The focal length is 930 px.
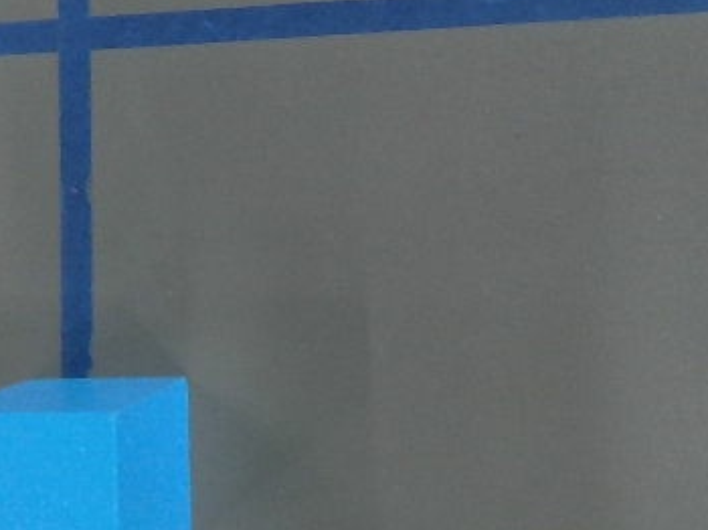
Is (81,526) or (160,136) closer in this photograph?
(81,526)

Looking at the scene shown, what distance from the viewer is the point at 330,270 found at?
0.27 metres

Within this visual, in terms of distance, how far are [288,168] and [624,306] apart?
0.10 m

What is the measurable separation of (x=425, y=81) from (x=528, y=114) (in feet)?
0.10

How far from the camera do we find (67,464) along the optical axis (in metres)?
0.23

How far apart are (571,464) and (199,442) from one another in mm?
106

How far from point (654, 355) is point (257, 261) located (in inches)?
4.47

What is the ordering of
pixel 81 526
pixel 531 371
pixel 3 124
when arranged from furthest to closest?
pixel 3 124, pixel 531 371, pixel 81 526

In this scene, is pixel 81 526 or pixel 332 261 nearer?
pixel 81 526

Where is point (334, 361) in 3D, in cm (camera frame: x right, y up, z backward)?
(-0.5, -2.7, -27.0)

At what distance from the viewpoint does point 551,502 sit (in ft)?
0.85

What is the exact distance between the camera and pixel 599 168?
0.828 feet

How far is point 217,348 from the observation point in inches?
10.87

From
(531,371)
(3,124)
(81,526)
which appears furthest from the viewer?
(3,124)

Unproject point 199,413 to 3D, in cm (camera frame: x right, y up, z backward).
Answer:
(-4.5, -4.3, -27.8)

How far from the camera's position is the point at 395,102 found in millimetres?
262

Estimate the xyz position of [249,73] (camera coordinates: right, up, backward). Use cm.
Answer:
(-3.0, 5.6, -27.0)

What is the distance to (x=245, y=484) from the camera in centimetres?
27.7

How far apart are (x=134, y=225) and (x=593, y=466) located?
147 millimetres

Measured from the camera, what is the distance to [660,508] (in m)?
0.26

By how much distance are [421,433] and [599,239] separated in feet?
0.24

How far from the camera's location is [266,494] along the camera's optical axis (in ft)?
0.91

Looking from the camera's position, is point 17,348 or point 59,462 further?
point 17,348
